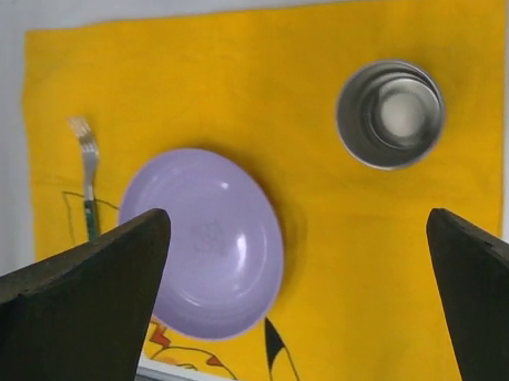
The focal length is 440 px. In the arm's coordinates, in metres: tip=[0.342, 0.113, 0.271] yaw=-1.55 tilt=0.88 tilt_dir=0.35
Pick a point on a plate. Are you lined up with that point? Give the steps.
Plate: pixel (221, 284)
Going straight down, the gripper lands at: (389, 171)
Offset right in the picture ≈ -0.190 m
Offset up in the picture ≈ -0.132 m
Picture right, in the arm's axes = (cos(yaw), sin(yaw)) = (cos(-1.55), sin(-1.55)) = (0.021, -1.000)
Picture up, in the arm's axes = (-sin(yaw), cos(yaw)) = (1.000, 0.021)
Move = offset right × picture right + offset up × picture up = -0.190 × (0.021, -1.000) + (-0.132) × (1.000, 0.021) = (-0.136, 0.187) m
Target = tip + move = (0.342, 0.113) + (-0.136, 0.187) = (0.206, 0.300) m
Distance to move = √((-0.136)² + 0.187²) = 0.231 m
Lined up (within 0.02 m)? 0.231 ≥ 0.02, so no
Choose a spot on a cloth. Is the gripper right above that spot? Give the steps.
Cloth: pixel (243, 85)
Going straight down, the gripper lands at: (389, 171)
Offset right in the picture ≈ -0.158 m
Offset up in the picture ≈ 0.074 m
Picture right, in the arm's axes = (cos(yaw), sin(yaw)) = (cos(-1.55), sin(-1.55)) = (0.021, -1.000)
Picture up, in the arm's axes = (-sin(yaw), cos(yaw)) = (1.000, 0.021)
Move = offset right × picture right + offset up × picture up = -0.158 × (0.021, -1.000) + 0.074 × (1.000, 0.021) = (0.071, 0.160) m
Target = tip + move = (0.342, 0.113) + (0.071, 0.160) = (0.413, 0.273) m
Distance to move = √(0.071² + 0.160²) = 0.175 m
Lined up (within 0.02 m)? 0.175 ≥ 0.02, so no
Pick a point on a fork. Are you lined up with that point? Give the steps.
Fork: pixel (80, 126)
Going straight down, the gripper lands at: (389, 171)
Offset right in the picture ≈ -0.376 m
Offset up in the picture ≈ 0.034 m
Picture right, in the arm's axes = (cos(yaw), sin(yaw)) = (cos(-1.55), sin(-1.55)) = (0.021, -1.000)
Picture up, in the arm's axes = (-sin(yaw), cos(yaw)) = (1.000, 0.021)
Move = offset right × picture right + offset up × picture up = -0.376 × (0.021, -1.000) + 0.034 × (1.000, 0.021) = (0.026, 0.377) m
Target = tip + move = (0.342, 0.113) + (0.026, 0.377) = (0.368, 0.490) m
Distance to move = √(0.026² + 0.377²) = 0.378 m
Lined up (within 0.02 m)? 0.378 ≥ 0.02, so no
